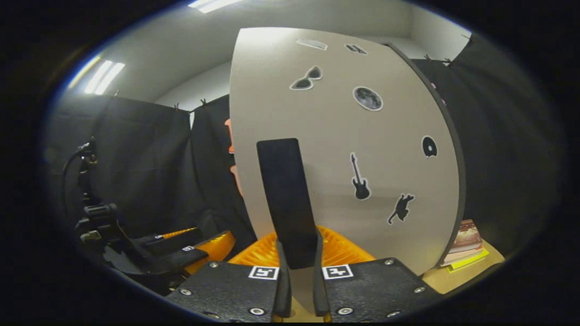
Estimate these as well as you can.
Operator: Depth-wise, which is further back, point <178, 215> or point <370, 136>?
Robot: point <178, 215>
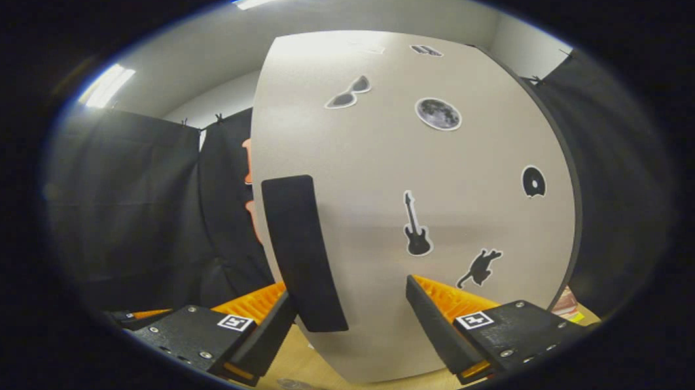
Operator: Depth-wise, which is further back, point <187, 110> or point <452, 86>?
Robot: point <187, 110>
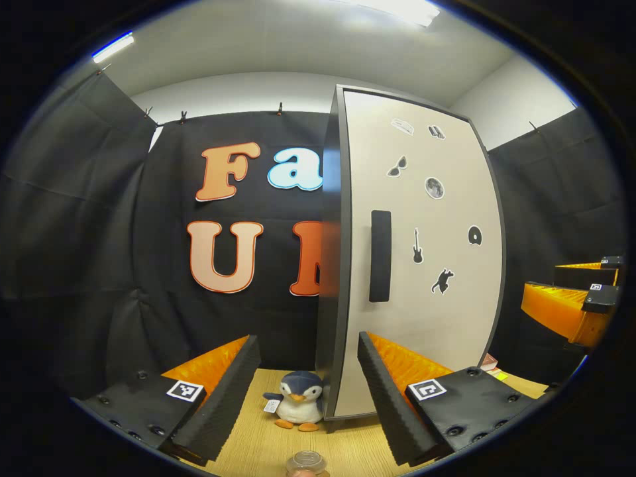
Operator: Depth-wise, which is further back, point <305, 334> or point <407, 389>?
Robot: point <305, 334>
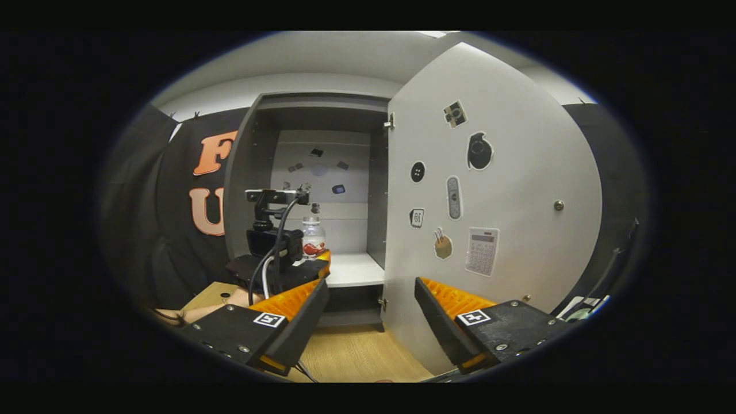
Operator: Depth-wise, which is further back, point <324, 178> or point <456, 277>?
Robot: point <324, 178>
